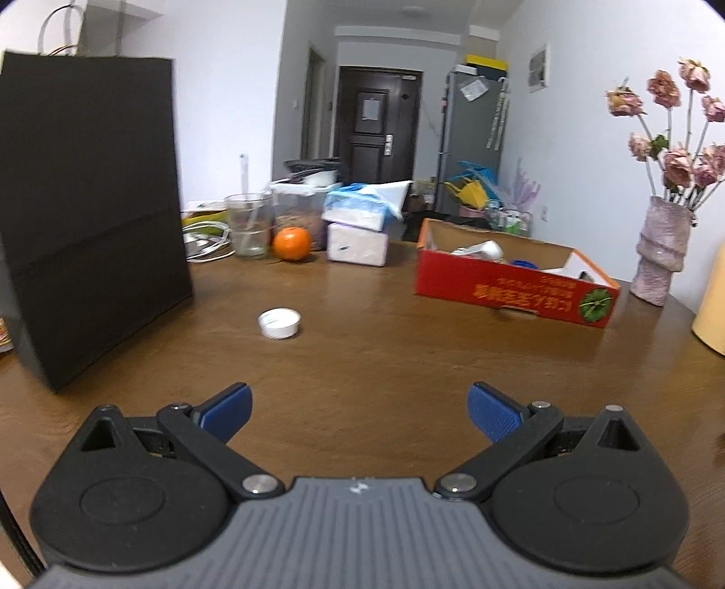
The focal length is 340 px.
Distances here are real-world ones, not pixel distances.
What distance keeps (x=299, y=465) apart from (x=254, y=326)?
0.198m

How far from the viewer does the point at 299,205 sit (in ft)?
1.932

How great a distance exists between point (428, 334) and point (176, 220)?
342 mm

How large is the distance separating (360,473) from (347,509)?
7.11 inches

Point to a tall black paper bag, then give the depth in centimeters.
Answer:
[91, 209], 24.2 centimeters

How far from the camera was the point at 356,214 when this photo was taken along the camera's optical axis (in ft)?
1.792

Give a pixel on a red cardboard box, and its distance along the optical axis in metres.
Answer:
[512,290], 0.448 metres

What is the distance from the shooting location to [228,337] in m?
0.350

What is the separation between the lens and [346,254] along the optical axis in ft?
1.886

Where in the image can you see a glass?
(247, 225)

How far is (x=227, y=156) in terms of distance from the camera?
255.5 cm

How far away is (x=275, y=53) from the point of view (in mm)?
2151

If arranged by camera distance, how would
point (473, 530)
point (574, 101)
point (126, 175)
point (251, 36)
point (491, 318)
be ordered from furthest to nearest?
point (251, 36), point (574, 101), point (491, 318), point (126, 175), point (473, 530)

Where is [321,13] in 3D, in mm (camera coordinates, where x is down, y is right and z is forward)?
(-3311, -455, 2823)

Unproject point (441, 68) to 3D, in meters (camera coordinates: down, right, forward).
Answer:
(-3.223, 1.104, 3.782)

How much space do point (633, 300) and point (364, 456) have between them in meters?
0.698

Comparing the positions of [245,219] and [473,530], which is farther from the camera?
[245,219]

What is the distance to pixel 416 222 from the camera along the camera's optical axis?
1586 millimetres

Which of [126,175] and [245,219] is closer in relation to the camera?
[126,175]

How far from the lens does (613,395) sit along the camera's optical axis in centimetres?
29.3

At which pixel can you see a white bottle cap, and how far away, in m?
(279, 323), 0.359 m
